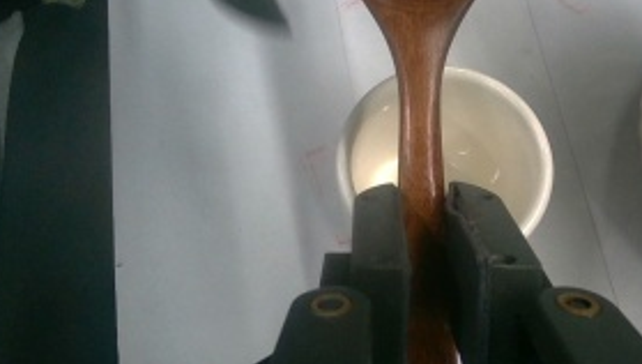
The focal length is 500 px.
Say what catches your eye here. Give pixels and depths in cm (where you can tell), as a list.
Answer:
- small white cup [447,148]
- wooden spoon [419,61]: 10.1 cm

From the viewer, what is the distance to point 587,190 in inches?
8.04

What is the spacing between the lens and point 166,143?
22.6 centimetres

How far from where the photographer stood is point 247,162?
22.1 centimetres

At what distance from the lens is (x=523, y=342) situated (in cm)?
7.0

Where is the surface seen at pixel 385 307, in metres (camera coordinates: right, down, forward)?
(0.010, 0.018, 0.072)

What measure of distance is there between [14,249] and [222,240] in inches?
5.07

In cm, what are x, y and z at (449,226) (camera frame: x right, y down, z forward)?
(2.3, 0.8, 8.8)

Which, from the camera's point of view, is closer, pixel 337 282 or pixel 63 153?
pixel 337 282

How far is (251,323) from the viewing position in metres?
0.201

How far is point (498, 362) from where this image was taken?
0.071 m

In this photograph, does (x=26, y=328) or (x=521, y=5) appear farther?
(x=26, y=328)

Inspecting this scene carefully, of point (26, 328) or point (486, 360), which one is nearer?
point (486, 360)

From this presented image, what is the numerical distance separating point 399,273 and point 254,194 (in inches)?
5.92

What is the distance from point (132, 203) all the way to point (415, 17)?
159 mm

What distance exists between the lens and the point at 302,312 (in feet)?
0.223

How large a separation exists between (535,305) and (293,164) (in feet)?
0.524

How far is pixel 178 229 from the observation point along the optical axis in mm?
214
